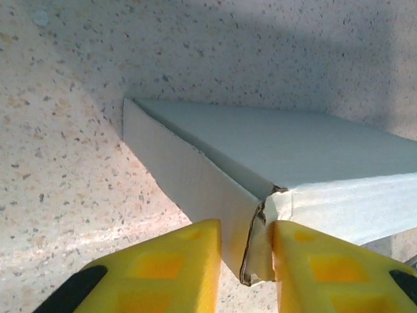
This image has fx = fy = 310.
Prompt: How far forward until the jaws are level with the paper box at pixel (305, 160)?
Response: 0.038 m

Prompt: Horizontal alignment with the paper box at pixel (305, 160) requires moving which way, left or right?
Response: right

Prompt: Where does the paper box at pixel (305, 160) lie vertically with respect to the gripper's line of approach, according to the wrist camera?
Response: 0.003 m up

